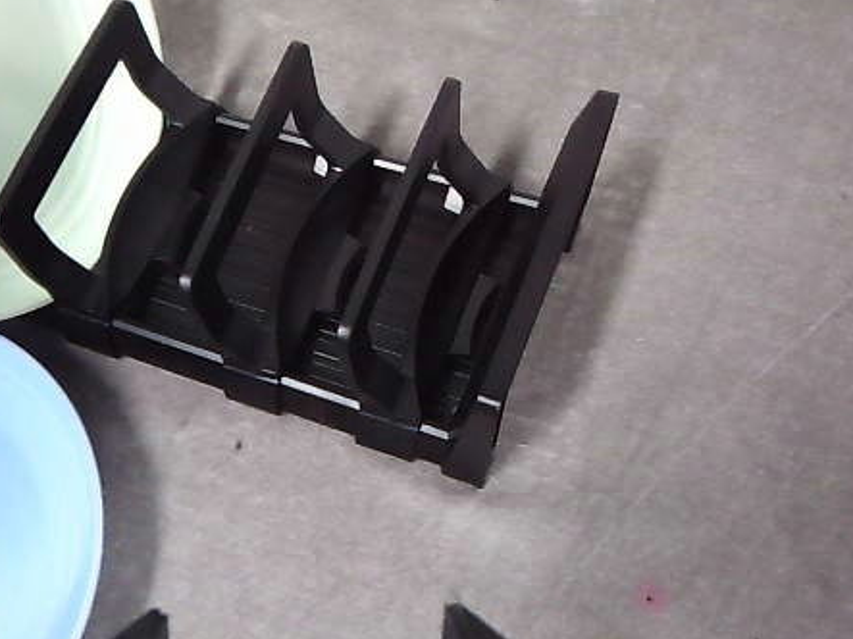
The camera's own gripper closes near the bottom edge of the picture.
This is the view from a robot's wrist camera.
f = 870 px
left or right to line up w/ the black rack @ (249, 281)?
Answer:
left
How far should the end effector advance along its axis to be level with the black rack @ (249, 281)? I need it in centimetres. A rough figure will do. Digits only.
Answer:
22
